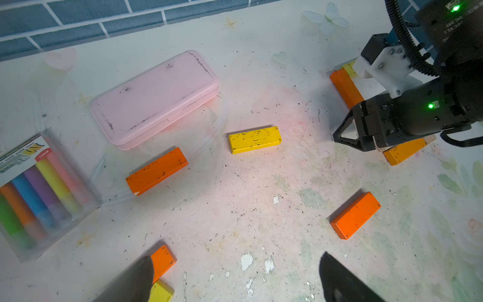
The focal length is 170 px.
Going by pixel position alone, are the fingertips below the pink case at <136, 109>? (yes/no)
Yes.

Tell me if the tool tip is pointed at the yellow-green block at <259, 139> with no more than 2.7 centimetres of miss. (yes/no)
No.

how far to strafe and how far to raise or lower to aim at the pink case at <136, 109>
Left: 15.5 centimetres and up: 3.5 centimetres.

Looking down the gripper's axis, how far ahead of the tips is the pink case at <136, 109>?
20.7 centimetres.

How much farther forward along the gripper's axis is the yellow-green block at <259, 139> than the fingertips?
21.3 centimetres.

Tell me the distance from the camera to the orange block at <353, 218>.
27.3 centimetres.

